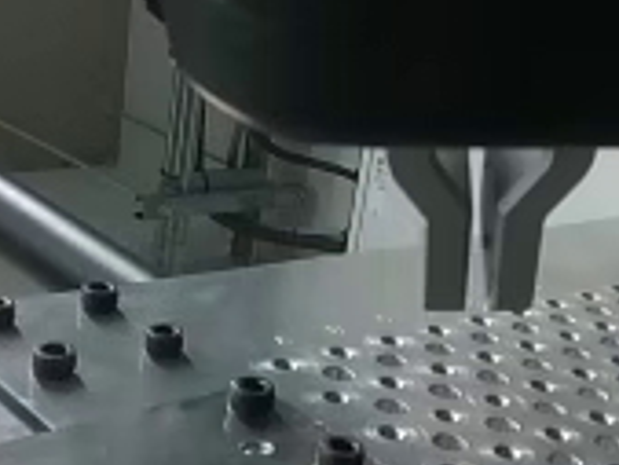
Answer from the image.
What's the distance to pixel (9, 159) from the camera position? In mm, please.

2659 millimetres.

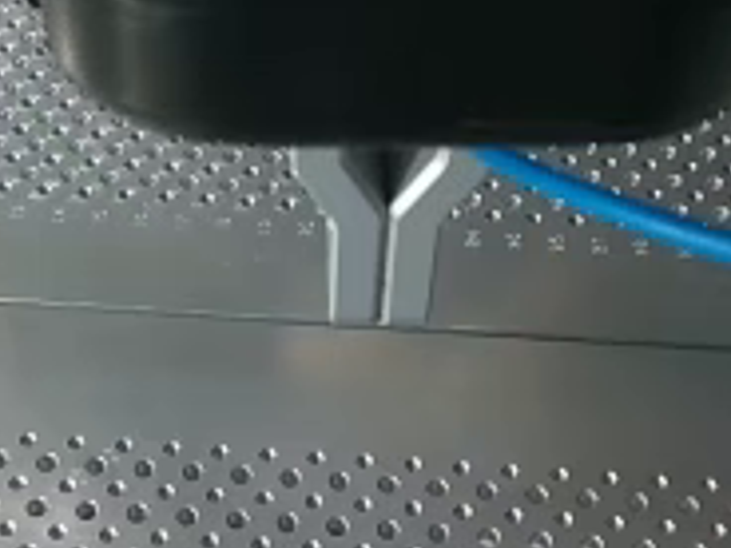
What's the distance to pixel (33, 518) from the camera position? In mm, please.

474 millimetres.

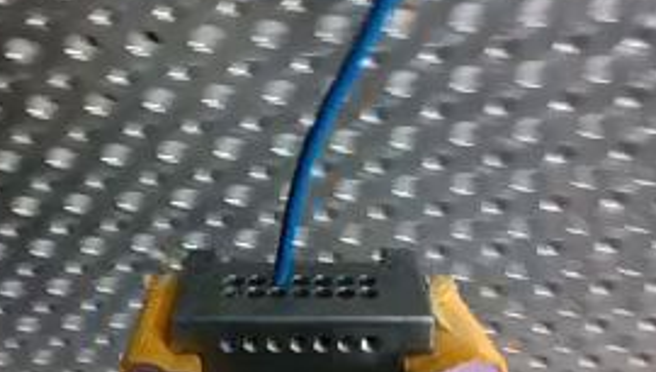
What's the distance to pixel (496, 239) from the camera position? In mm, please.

269 millimetres.

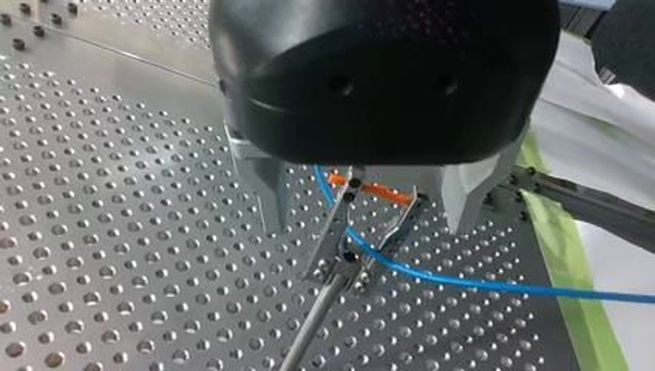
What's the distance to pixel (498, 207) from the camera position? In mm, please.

480 millimetres.

